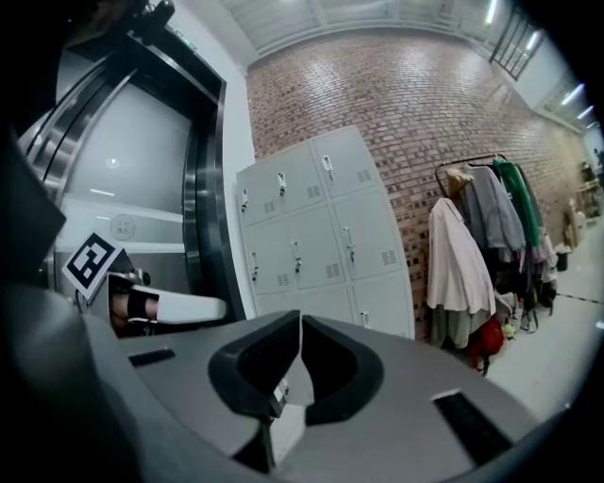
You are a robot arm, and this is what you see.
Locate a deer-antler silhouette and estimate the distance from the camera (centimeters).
Can't see any deer-antler silhouette.

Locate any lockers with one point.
<321, 226>

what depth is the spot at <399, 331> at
59.4 cm.

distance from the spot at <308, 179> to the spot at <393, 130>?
108.6 cm.

